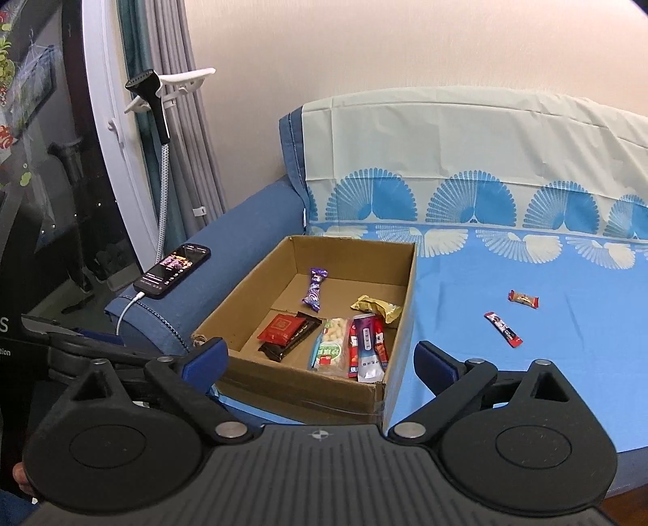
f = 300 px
the surface at [220, 182] distance from viewpoint ... 121.9 centimetres.
true distance the surface at [482, 348] to the surface at [281, 25] ... 114.3 centimetres.
pale fan-pattern cover (x, y) ... [465, 169]
closer: the surface at [264, 111] or the garment steamer ... The garment steamer.
